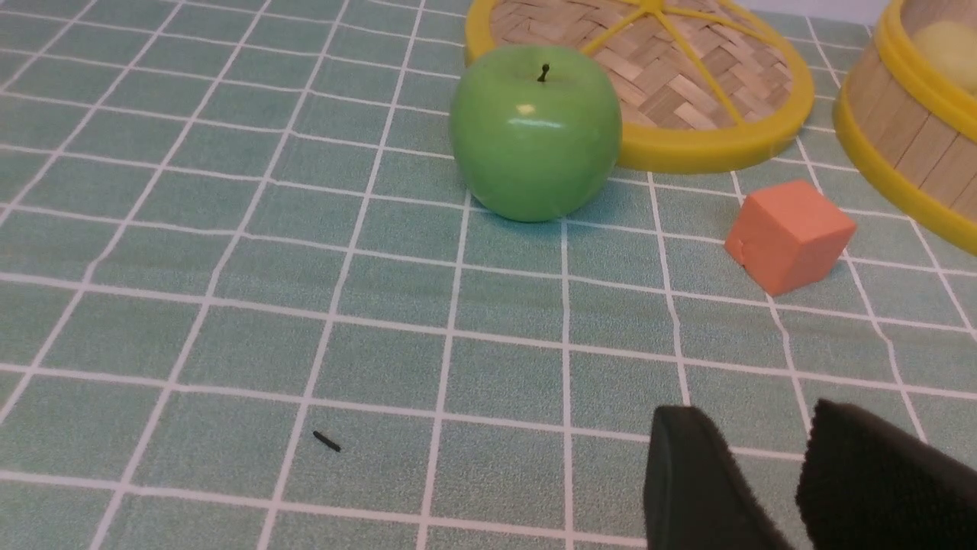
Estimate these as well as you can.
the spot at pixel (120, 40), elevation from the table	0.0 centimeters
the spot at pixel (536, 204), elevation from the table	2.3 centimeters
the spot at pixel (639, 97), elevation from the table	2.3 centimeters
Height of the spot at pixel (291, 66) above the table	0.0 centimeters
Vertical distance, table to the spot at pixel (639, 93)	2.4 centimeters
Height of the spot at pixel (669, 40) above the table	3.5 centimeters
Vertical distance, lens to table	21.8 centimeters
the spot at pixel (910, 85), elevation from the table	5.5 centimeters
